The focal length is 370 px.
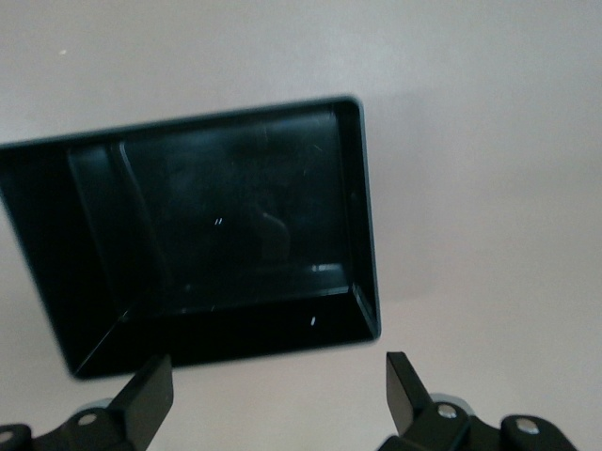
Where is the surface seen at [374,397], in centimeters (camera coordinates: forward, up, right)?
(50.8, -24.0, 10.0)

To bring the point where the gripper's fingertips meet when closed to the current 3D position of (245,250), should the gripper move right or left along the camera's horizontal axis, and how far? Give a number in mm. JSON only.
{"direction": "left", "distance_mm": 59}

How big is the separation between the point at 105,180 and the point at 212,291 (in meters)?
0.176

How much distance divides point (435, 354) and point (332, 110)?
0.348m

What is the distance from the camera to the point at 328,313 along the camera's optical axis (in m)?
0.425

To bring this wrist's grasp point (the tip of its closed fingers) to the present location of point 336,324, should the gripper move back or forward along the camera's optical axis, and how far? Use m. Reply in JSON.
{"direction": "forward", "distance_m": 0.246}

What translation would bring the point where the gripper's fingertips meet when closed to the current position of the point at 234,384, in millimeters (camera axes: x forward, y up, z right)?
(331, -156, -83)

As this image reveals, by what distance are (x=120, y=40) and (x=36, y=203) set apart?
0.601ft

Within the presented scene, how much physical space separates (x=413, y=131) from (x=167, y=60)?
0.896 feet

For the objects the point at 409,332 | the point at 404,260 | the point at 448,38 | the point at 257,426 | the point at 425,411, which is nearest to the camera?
the point at 425,411

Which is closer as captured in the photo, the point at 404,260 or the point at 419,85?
the point at 419,85

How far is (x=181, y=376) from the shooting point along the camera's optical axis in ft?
1.592

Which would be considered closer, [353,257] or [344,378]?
[353,257]

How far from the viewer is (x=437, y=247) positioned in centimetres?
44.5

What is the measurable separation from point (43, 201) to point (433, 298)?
1.477ft

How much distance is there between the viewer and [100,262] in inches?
16.50

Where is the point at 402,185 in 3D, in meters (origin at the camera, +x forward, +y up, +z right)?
(0.422, 0.048, 0.114)

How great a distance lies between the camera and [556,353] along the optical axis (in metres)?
0.496

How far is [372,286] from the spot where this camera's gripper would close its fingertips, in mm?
239

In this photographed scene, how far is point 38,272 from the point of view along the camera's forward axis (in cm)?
33.8

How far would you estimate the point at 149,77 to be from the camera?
1.246 ft

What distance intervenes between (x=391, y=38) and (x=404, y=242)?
0.228m

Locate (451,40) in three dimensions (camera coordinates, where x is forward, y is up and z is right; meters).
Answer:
(0.379, 0.196, 0.156)

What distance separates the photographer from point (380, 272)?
0.453 metres

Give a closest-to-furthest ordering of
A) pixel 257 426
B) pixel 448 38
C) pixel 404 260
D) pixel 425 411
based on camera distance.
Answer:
1. pixel 425 411
2. pixel 448 38
3. pixel 404 260
4. pixel 257 426

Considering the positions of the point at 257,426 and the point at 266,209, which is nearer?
the point at 266,209

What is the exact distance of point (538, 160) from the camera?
0.418 metres
